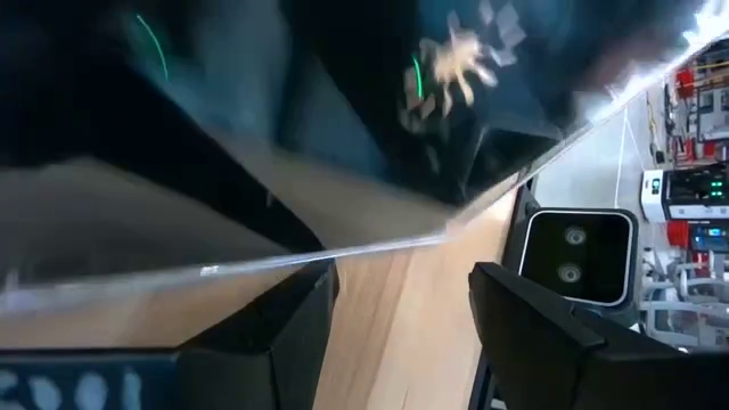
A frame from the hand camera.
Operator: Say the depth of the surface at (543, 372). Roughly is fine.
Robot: 7 centimeters
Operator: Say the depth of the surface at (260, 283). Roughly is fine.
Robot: 11 centimeters
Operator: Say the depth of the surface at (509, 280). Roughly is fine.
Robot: 9 centimeters
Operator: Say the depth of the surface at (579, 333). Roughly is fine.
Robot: 6 centimeters
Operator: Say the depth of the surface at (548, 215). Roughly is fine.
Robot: 20 centimeters
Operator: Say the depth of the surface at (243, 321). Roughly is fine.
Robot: 7 centimeters
